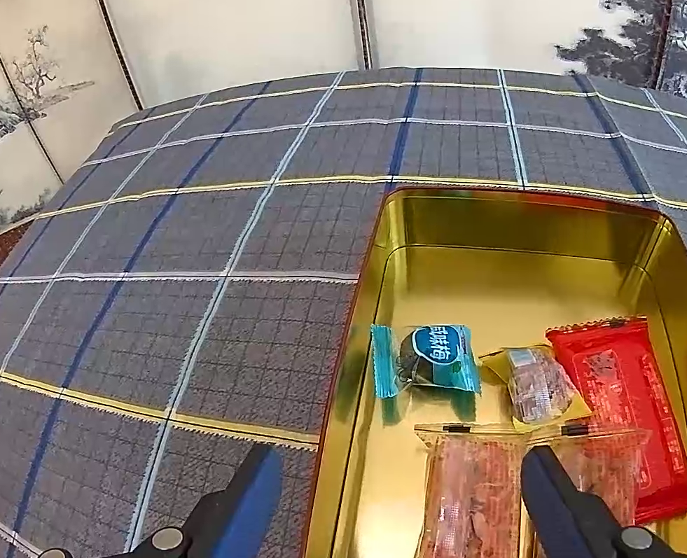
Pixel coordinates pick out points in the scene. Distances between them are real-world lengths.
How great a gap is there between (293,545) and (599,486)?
135mm

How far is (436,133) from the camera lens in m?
0.39

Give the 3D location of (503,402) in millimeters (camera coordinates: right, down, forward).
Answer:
(79, 60, 197)

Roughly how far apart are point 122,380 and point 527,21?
712 millimetres

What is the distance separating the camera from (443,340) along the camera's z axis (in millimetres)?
197

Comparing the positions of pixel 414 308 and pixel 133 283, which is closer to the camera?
pixel 414 308

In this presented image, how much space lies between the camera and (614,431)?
151 millimetres

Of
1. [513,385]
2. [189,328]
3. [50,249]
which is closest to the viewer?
[513,385]

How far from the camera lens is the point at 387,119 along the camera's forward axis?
423mm

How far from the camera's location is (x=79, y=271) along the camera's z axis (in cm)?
34.7

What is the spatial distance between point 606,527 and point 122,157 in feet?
2.00

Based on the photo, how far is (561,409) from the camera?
0.547 feet

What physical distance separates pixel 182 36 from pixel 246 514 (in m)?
0.85

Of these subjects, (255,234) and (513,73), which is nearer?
(255,234)

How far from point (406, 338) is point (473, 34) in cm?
61.8

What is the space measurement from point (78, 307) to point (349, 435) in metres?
0.27

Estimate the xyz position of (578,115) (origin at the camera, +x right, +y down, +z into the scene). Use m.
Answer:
(0.244, -0.188, 0.395)

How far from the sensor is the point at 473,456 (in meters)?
0.16

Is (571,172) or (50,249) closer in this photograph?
(571,172)

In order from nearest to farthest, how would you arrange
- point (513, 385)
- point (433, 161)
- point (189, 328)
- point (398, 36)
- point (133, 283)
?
point (513, 385) < point (189, 328) < point (133, 283) < point (433, 161) < point (398, 36)

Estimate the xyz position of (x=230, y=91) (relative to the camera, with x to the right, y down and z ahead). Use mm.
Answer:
(-172, -280, 585)

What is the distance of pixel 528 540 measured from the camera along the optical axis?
0.446ft

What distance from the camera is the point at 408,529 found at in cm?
16.4
